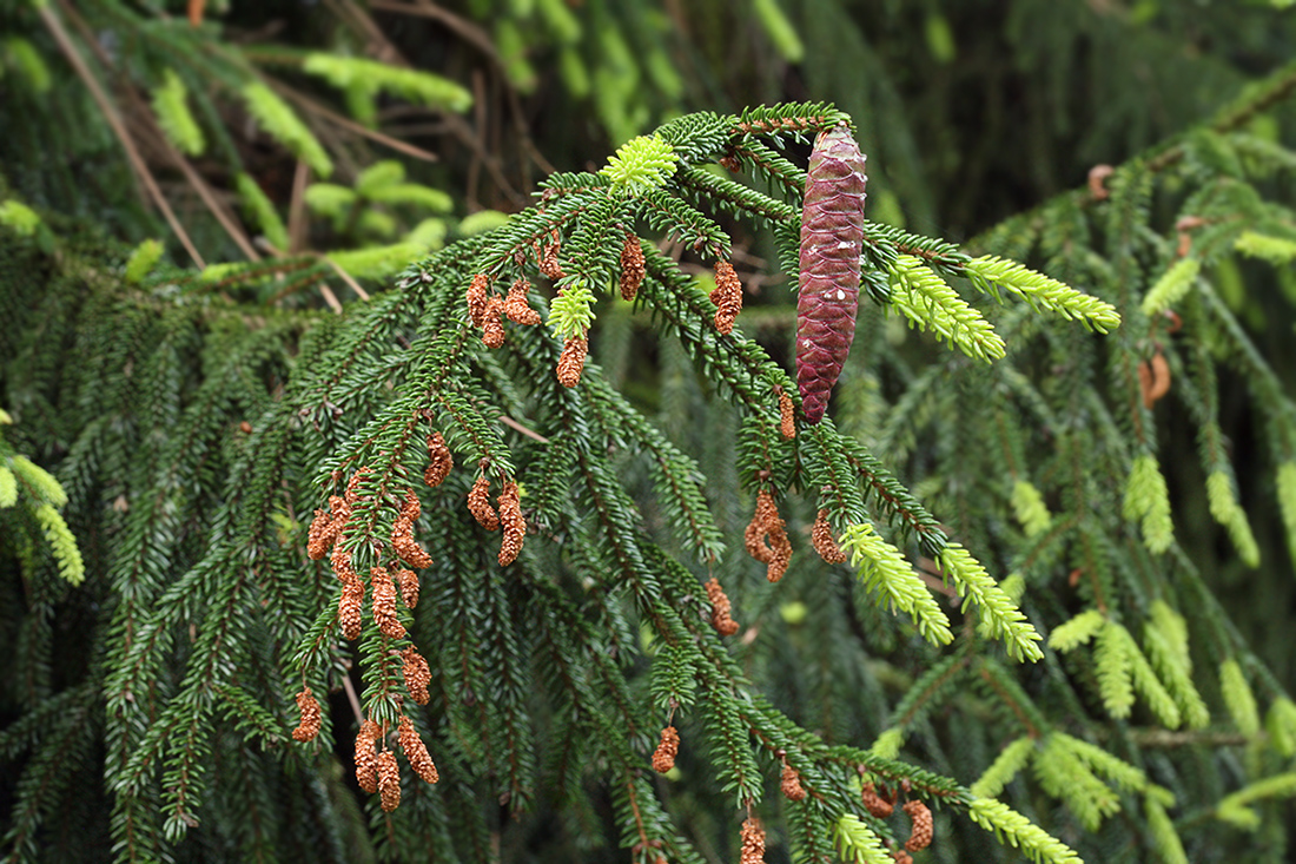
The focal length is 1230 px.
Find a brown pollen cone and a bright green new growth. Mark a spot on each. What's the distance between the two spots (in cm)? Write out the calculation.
Brown pollen cone: pixel (768, 538), depth: about 36.2 cm
Bright green new growth: pixel (1042, 292), depth: about 32.2 cm
Offset across the image: about 9.5 cm
Depth offset = 36.2 - 32.2 = 4.0 cm
Total distance = sqrt(offset across the image^2 + depth offset^2) = sqrt(9.5^2 + 4.0^2) = 10.3 cm
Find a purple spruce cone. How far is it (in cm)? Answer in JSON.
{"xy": [828, 265], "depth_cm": 30.9}
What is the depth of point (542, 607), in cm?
40.0
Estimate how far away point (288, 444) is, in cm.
37.5
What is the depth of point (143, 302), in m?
0.48
